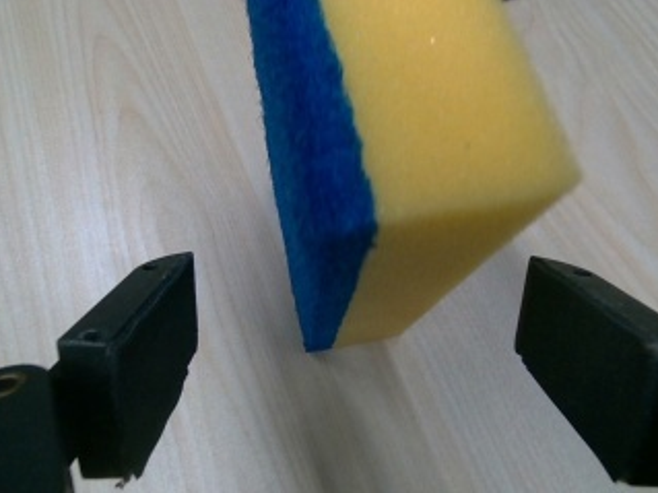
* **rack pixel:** Not in this picture
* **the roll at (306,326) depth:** No roll in this image
